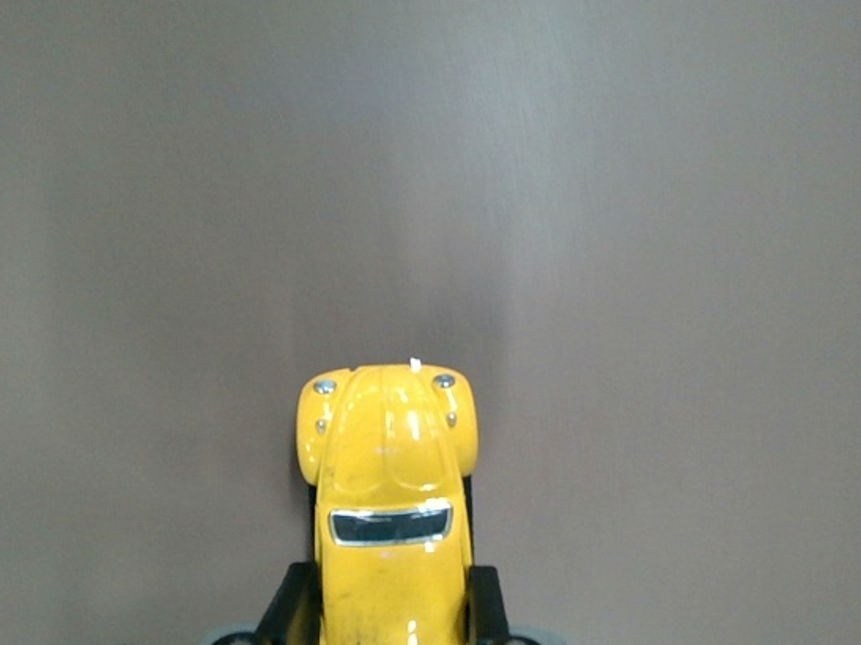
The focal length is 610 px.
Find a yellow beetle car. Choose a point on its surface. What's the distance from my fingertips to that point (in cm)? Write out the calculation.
Where the fingertips would meet: pixel (396, 600), depth ≈ 16.4 cm
Yellow beetle car: pixel (386, 431), depth ≈ 14.6 cm
Ahead = object depth − fingertip depth = 14.6 − 16.4 = -1.8 cm
Right of the fingertips ≈ -0.1 cm
Down from the fingertips ≈ -4.7 cm
Straight-line distance = √(ahead² + right² + down²) = √((-1.8)² + (-0.1)² + (-4.7)²) = 5.0 cm
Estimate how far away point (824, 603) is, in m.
0.209
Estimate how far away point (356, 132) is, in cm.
19.2
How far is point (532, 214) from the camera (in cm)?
19.8
